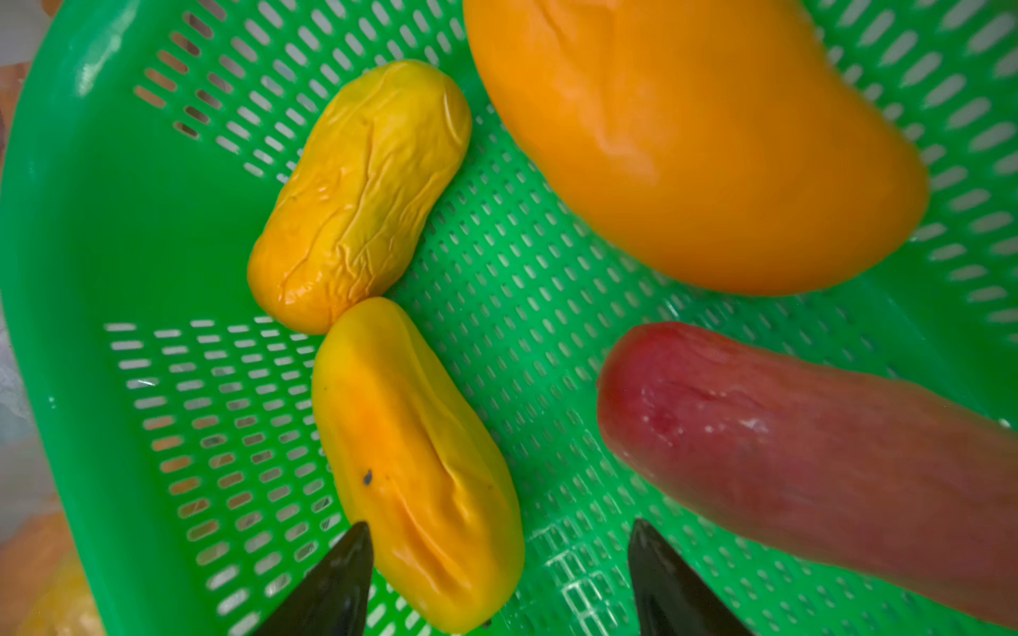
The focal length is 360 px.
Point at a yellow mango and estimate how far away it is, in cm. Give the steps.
Pixel: (383, 155)
Endpoints: (292, 328), (429, 65)
Size in the image = sqrt((429 - 292)**2 + (328 - 65)**2) = 297 px
Physical size ~ 11.7 cm
Distance from the camera = focal length * physical size / size in the image = 360 * 11.7 / 297 = 14.2 cm
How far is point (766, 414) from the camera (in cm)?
9.8
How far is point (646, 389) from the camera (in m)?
0.112
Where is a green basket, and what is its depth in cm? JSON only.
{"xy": [175, 100], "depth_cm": 13.4}
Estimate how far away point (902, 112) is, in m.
0.104
